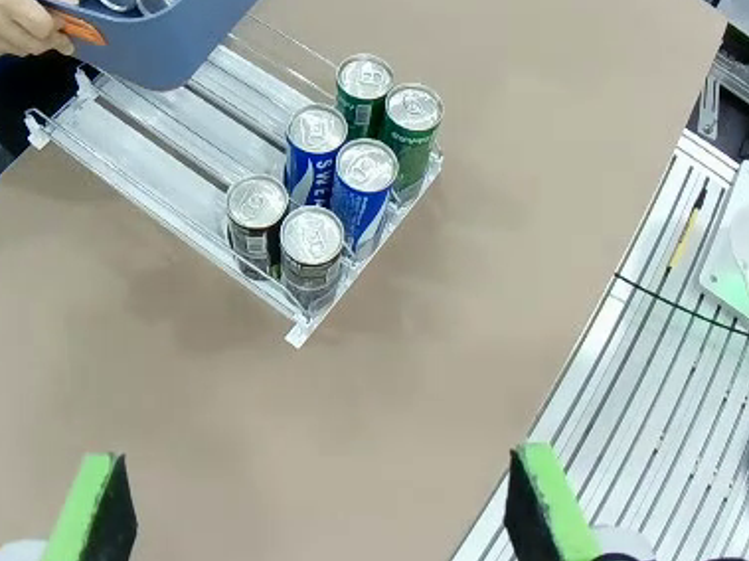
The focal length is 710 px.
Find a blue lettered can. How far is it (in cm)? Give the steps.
Pixel: (364, 164)
Endpoints: (332, 196), (389, 203)
Size in the image = √((389 - 332)² + (203 - 196)²) = 57 px
Real size ≈ 4.9 cm
Depth = focal length × real size / size in the image = 710 × 4.9 / 57 = 61.0 cm
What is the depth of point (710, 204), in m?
0.924
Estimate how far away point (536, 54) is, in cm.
83.4
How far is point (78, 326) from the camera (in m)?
0.656
